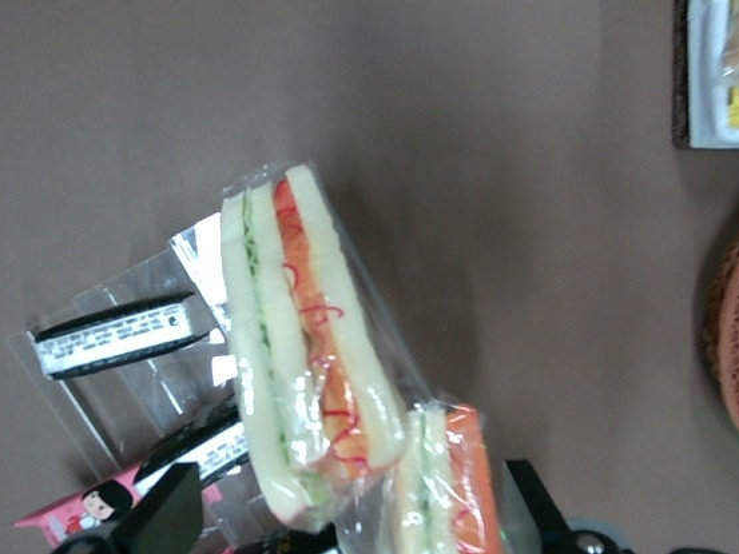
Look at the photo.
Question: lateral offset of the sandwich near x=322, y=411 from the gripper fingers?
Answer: 0.012 m left

